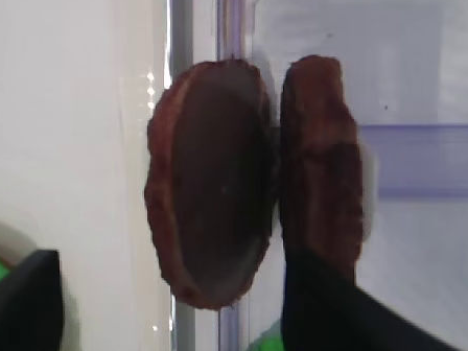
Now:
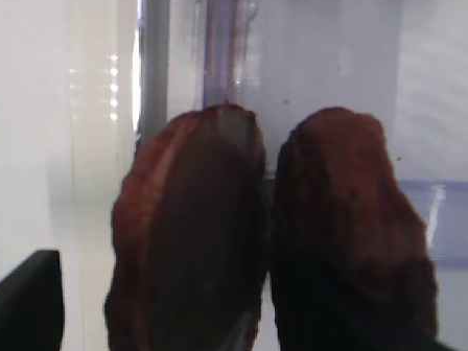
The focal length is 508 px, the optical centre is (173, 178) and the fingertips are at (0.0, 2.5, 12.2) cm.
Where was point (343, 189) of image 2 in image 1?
[301, 104]
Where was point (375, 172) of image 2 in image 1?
[325, 92]
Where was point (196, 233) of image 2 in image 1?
[209, 145]
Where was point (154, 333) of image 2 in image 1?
[178, 207]
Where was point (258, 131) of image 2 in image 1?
[262, 82]
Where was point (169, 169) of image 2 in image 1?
[186, 94]
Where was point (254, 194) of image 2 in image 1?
[261, 133]
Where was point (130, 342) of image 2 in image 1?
[161, 211]
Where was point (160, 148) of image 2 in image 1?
[180, 81]
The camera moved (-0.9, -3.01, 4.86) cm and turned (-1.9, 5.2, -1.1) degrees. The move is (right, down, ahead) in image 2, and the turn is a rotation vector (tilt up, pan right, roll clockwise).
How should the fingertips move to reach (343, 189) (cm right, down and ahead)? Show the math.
Same point in image 1: (301, 104)
Lens distortion: small
Corrected for the turn = (301, 104) rotated by (1.9, -5.2, 1.1) degrees = (255, 90)
Disparity in y = 90 - 189 = -99 px
Pixels from centre = 90 - 178 = -88 px
Depth = (focal length × move down - pixels from centre × move ahead) / disparity = (508 × (-3.01) - (-88) × 4.86) / (-99) = (-1529.08 - (-427.68)) / (-99) = -1101.4 / (-99) = 11.1 cm
Right of the camera = (x - centre x) × depth / focal length = (343 - 173) × 11.1 / 508 = 3.7 cm
Down from the camera = (y - centre y) × depth / focal length = (189 - 178) × 11.1 / 508 = 0.2 cm
Offset = (right, down, depth) - fingertips = (3.7, 0.2, 11.1) - (0.0, 2.5, 12.2) = (3.7, -2.3, -1.1) cm
Between the fingers? no
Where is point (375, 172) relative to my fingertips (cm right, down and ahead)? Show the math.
Same point in image 1: (325, 92)
Lens distortion: small
Corrected for the turn = (325, 92) rotated by (1.9, -5.2, 1.1) degrees = (278, 79)
Disparity in x = 278 - 375 = -97 px
Pixels from centre = 278 - 173 = 105 px
Depth = (focal length × move right - pixels from centre × move ahead) / disparity = (508 × (-0.9) - 105 × 4.86) / (-97) = (-457.2 - 510.3) / (-97) = -967.5 / (-97) = 10.0 cm
Right of the camera = (x - centre x) × depth / focal length = (375 - 173) × 10.0 / 508 = 4.0 cm
Down from the camera = (y - centre y) × depth / focal length = (172 - 178) × 10.0 / 508 = -0.1 cm
Offset = (right, down, depth) - fingertips = (4.0, -0.1, 10.0) - (0.0, 2.5, 12.2) = (4.0, -2.6, -2.2) cm
Between the fingers? no
